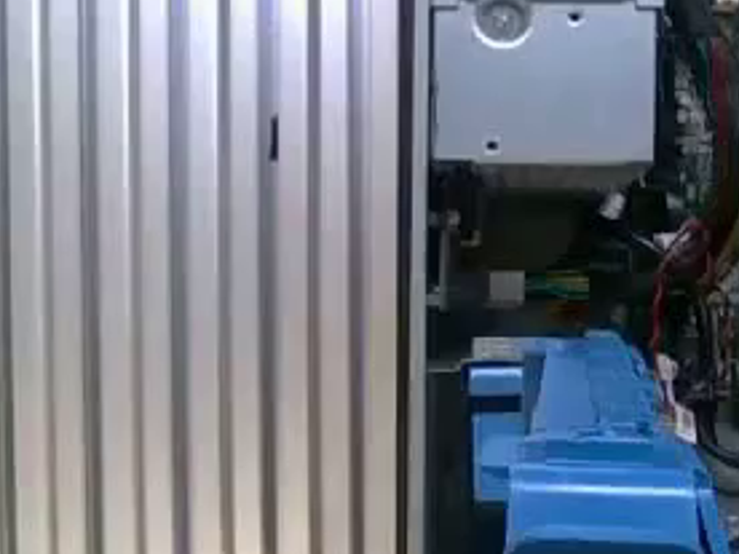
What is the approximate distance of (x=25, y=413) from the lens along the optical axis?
482 millimetres

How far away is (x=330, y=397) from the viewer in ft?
1.55

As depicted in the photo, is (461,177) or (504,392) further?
(461,177)

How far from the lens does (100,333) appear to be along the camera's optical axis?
0.48 m

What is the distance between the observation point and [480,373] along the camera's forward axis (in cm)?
30.4

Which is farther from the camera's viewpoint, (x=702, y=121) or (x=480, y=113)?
(x=702, y=121)

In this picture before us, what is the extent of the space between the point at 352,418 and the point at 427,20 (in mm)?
220

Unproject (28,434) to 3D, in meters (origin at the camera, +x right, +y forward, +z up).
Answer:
(-0.148, 0.481, -0.070)

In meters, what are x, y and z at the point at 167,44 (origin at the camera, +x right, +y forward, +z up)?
(-0.086, 0.480, 0.101)

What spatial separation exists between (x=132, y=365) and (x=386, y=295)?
0.12 m

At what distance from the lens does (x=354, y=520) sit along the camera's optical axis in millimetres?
469

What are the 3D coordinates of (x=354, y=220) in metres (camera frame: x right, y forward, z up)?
(-0.006, 0.473, 0.024)

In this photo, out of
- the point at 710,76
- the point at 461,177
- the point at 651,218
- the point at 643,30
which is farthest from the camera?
the point at 651,218

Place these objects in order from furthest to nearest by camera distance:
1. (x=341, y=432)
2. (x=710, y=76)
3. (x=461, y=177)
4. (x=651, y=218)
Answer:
(x=341, y=432), (x=651, y=218), (x=710, y=76), (x=461, y=177)

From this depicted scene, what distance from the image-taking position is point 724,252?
0.37 m

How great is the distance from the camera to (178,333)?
478 mm

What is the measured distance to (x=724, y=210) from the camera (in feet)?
1.21

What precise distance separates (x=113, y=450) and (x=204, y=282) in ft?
0.28

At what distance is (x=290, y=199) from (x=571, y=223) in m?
0.13

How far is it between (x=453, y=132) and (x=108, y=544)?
27.7 cm

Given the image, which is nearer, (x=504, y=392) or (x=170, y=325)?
(x=504, y=392)

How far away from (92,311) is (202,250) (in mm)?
56

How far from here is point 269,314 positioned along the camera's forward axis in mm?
476
